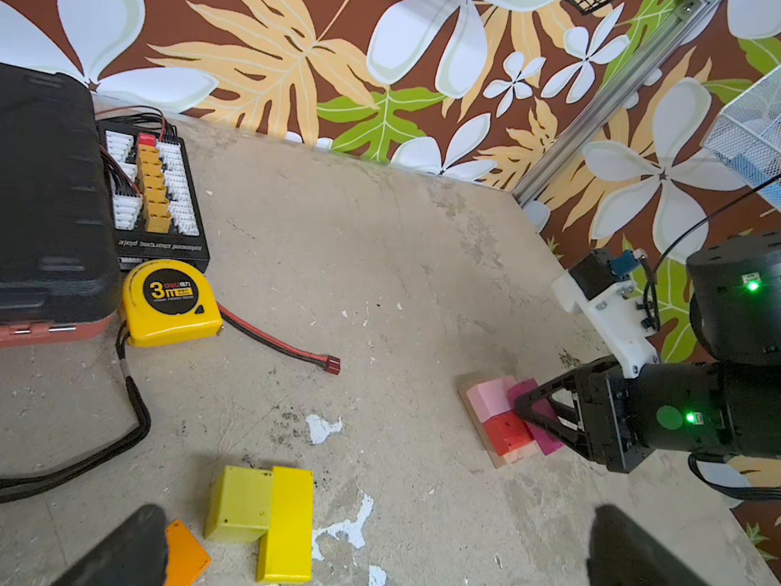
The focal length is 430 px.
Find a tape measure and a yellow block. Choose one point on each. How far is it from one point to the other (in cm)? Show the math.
Tape measure: pixel (170, 307), depth ~ 28.6 cm
Yellow block: pixel (285, 552), depth ~ 24.7 cm
Difference in the image plane ~ 15.5 cm
Depth difference = 28.6 - 24.7 = 3.9 cm
Total distance = sqrt(difference in the image plane**2 + depth difference**2) = sqrt(15.5**2 + 3.9**2) = 16.0 cm
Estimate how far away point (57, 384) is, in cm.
24.9
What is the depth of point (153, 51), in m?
0.423
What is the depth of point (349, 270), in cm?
44.1
